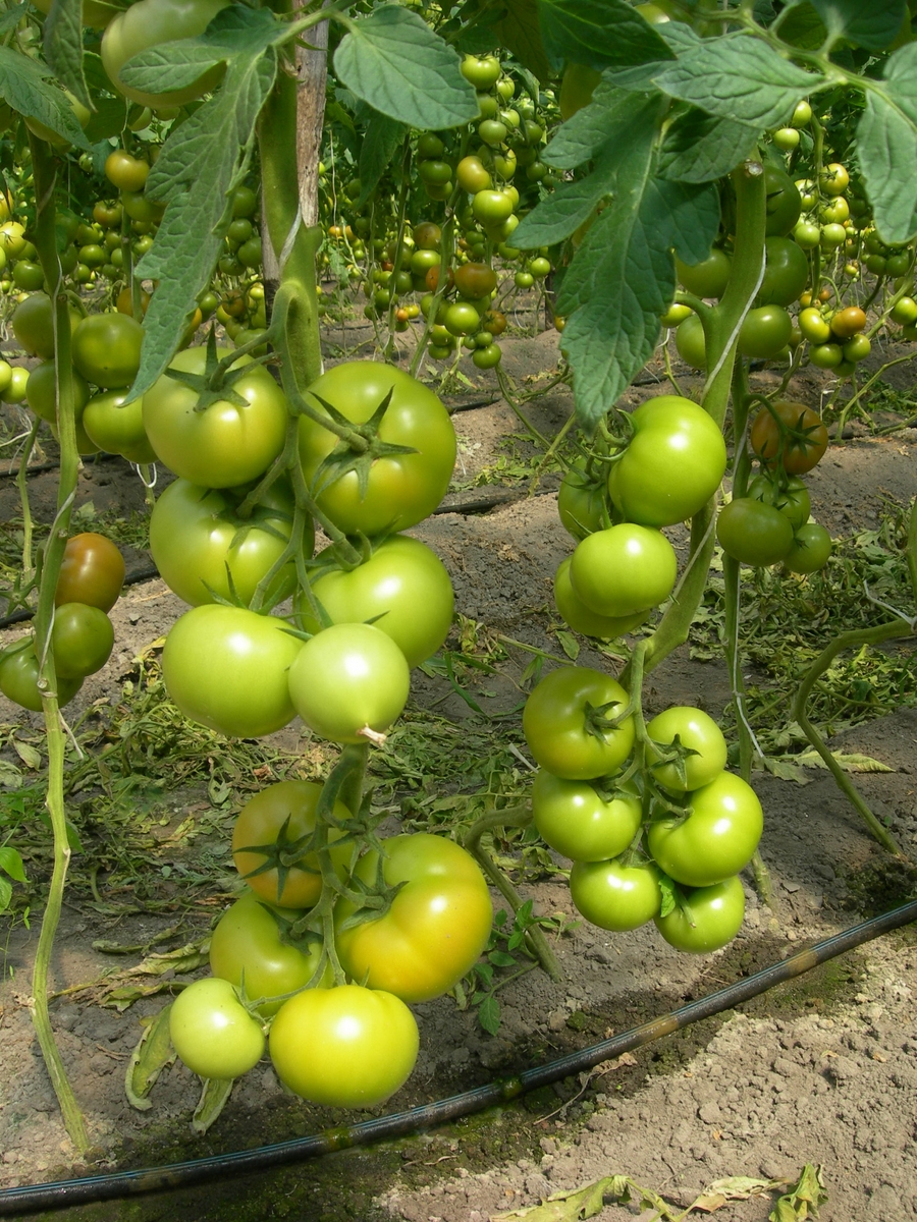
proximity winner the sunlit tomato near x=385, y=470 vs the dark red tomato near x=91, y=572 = sunlit tomato
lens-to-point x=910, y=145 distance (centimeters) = 61
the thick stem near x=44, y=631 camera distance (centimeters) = 98
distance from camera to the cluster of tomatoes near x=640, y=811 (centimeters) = 85
